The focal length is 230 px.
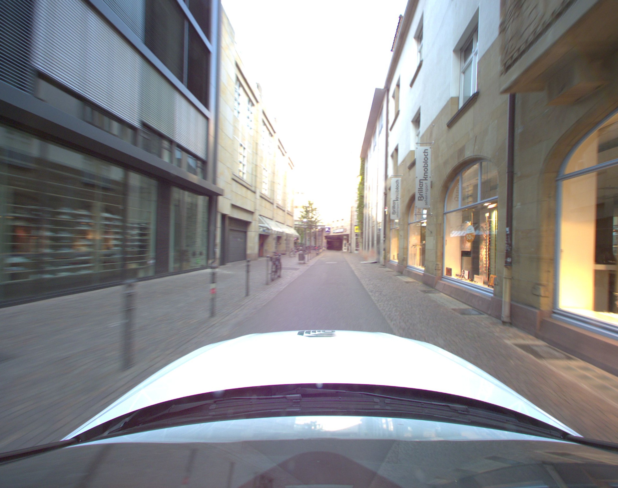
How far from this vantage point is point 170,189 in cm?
919

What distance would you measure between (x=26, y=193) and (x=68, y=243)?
11516mm

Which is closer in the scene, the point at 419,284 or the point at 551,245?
the point at 551,245

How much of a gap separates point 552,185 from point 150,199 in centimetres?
1117

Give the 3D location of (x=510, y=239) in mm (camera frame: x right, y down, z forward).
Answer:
(3702, -60, 4342)

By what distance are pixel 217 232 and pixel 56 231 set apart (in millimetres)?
6986

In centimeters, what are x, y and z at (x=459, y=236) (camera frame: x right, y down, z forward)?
(480, -20, 762)

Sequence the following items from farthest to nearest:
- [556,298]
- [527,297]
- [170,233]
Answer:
[170,233] > [527,297] > [556,298]

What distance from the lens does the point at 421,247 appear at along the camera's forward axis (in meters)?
10.6

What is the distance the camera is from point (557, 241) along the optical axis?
146 inches

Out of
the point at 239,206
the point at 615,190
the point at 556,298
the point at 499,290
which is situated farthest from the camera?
the point at 239,206

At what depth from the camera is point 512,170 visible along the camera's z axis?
4.30m

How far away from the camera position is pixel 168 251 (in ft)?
30.3

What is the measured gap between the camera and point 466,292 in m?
5.86

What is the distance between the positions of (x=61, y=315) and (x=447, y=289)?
30.0 ft

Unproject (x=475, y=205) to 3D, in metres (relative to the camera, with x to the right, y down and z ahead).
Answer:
(4.12, -0.92, 5.87)

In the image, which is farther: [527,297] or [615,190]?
[615,190]

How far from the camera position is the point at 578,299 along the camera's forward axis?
3.74m

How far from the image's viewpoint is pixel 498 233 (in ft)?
15.5

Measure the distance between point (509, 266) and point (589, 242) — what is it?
3.53ft

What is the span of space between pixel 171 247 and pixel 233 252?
709cm

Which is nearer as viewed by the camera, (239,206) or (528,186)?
(528,186)

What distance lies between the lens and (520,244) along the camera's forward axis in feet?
13.6
